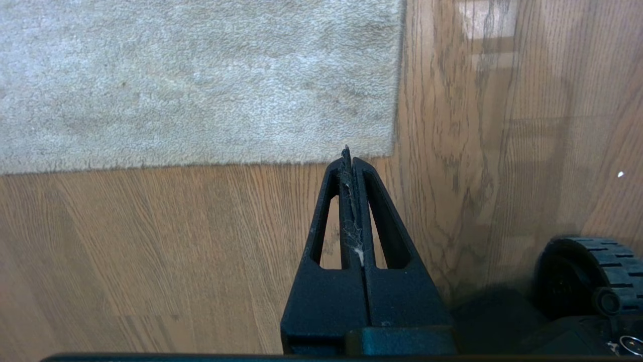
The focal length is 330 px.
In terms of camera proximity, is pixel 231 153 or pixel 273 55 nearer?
pixel 273 55

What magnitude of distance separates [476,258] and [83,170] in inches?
23.76

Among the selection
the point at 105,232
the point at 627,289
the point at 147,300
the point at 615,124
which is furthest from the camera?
the point at 147,300

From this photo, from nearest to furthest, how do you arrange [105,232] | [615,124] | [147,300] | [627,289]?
1. [627,289]
2. [615,124]
3. [105,232]
4. [147,300]

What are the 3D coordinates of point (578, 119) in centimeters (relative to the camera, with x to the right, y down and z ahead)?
(33.0, -8.7, 41.3)

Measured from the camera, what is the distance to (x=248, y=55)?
15.06 inches

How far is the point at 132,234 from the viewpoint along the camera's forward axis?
512mm

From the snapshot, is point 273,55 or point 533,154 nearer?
point 273,55

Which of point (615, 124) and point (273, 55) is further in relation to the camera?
point (615, 124)

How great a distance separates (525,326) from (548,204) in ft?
0.58

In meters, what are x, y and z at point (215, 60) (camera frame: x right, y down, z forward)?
(-0.127, -0.152, 0.387)

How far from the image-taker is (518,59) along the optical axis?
38.6 centimetres

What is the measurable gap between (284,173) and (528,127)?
1.077ft

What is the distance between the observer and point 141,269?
541 millimetres

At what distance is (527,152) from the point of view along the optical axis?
43.4 cm

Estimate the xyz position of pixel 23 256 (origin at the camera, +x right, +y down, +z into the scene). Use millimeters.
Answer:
(-498, 115, 539)

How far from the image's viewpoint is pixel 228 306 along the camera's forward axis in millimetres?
567

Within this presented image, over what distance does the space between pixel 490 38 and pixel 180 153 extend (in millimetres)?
414

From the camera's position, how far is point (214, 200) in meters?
0.48

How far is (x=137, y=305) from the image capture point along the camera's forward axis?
575mm

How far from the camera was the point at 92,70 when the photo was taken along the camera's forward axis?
39.9 cm

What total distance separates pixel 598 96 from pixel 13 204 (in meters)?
0.83

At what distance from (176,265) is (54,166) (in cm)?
22.6
